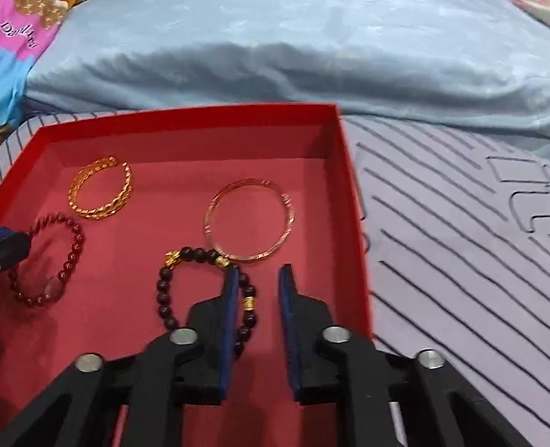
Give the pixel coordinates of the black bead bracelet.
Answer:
(204, 294)

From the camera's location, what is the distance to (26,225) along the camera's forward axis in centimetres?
19.2

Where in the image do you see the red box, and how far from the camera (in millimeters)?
(184, 119), 199 millimeters

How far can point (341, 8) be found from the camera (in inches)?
13.56

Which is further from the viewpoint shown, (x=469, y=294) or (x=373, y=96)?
(x=373, y=96)

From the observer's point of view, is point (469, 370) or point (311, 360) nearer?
point (311, 360)

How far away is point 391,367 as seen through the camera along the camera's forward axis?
2.93 inches

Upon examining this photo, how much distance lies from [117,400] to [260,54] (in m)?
0.313

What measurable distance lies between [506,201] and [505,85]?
0.587 ft

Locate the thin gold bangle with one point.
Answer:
(249, 218)

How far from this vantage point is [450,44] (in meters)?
0.292

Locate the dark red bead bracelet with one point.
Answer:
[49, 260]

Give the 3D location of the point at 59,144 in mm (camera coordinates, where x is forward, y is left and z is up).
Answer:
(213, 183, 65)

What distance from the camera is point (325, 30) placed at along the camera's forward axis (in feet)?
0.970

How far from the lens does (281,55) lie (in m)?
0.283

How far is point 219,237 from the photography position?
18.9 cm

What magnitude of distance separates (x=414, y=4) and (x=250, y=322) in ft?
1.711

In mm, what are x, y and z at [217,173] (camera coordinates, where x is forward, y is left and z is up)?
(219, 42, 36)

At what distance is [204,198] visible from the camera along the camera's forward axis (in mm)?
207

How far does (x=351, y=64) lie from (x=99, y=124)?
0.240m

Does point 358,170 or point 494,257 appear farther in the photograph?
point 358,170

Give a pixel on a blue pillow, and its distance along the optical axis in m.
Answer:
(305,38), 0.283 m
